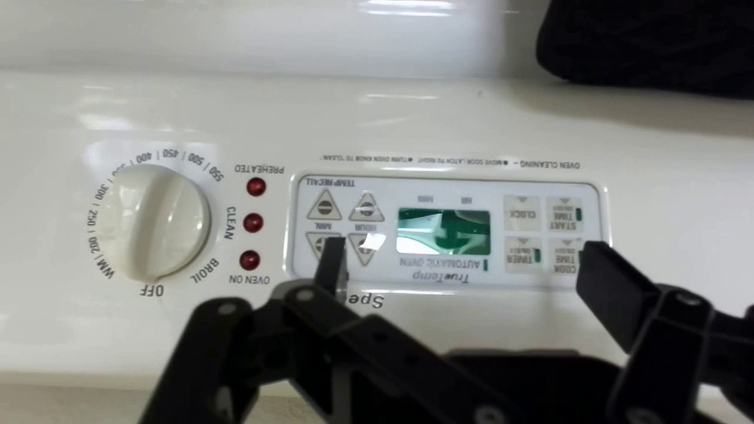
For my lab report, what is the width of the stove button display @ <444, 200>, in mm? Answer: ~54 mm.
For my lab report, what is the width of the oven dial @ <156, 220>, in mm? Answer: ~50 mm.
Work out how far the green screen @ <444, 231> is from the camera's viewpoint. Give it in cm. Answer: ~20.6 cm.
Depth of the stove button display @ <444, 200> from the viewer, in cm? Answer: ~20.8 cm.
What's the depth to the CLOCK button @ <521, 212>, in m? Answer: ~0.207 m.
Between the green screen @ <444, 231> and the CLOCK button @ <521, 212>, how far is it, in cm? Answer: ~3.8 cm.
